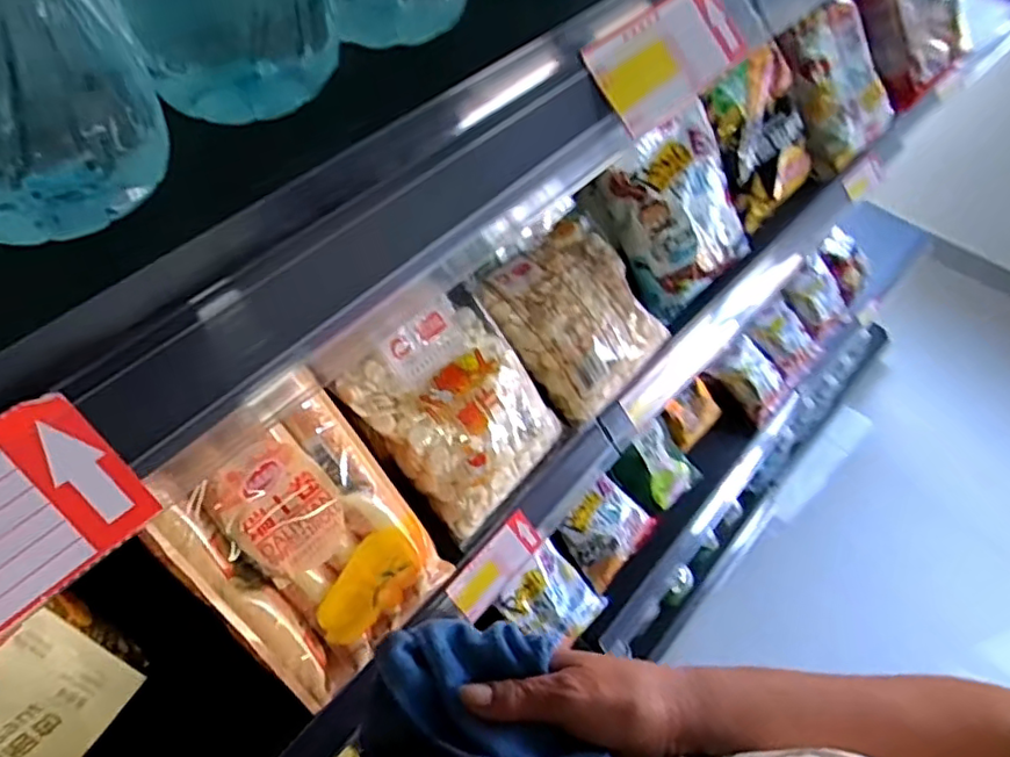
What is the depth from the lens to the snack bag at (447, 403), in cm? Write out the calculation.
Edges: (366, 328), (508, 495)
Physical size across the view ~ 18.1 cm
Size in pixels = sqrt((508 - 366)**2 + (495 - 328)**2) = 219 px
Focal length ~ 660 px
Distance = focal length * physical size / size in pixels = 660 * 18.1 / 219 = 54.5 cm
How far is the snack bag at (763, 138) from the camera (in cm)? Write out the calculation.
Edges: (771, 42), (749, 236)
Physical size across the view ~ 23.1 cm
Size in pixels = sqrt((771 - 749)**2 + (236 - 42)**2) = 195 px
Distance = focal length * physical size / size in pixels = 660 * 23.1 / 195 = 78.2 cm
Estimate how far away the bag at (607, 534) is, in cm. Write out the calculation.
Edges: (630, 497), (578, 566)
Physical size across the view ~ 14.6 cm
Size in pixels = sqrt((630 - 578)**2 + (566 - 497)**2) = 86 px
Distance = focal length * physical size / size in pixels = 660 * 14.6 / 86 = 112.0 cm
